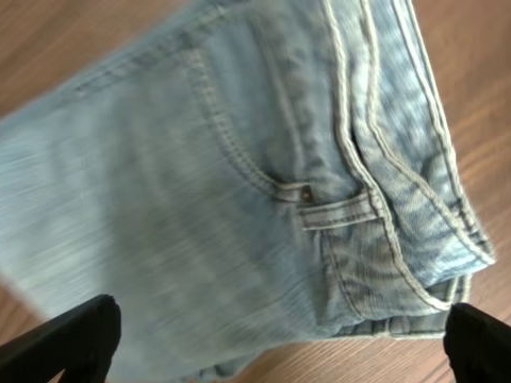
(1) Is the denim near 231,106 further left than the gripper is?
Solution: yep
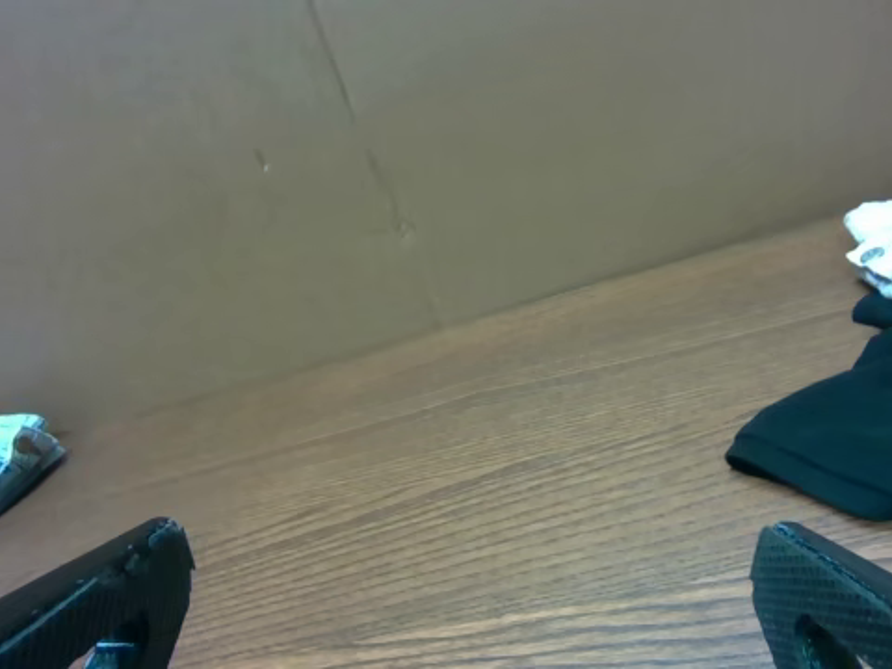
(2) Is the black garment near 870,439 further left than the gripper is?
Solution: nope
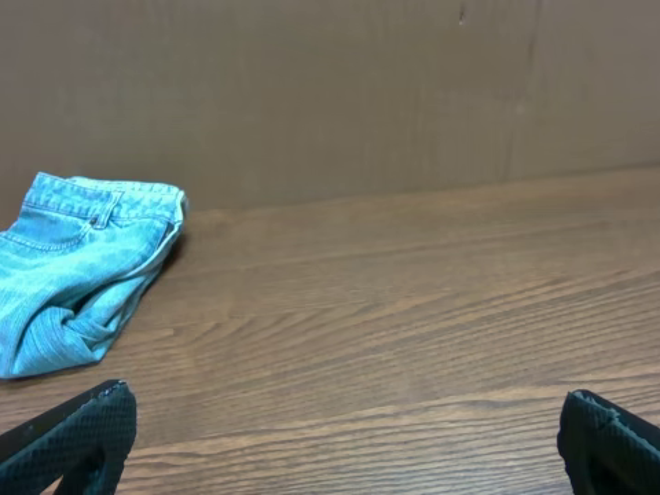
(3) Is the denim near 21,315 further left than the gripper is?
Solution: yep
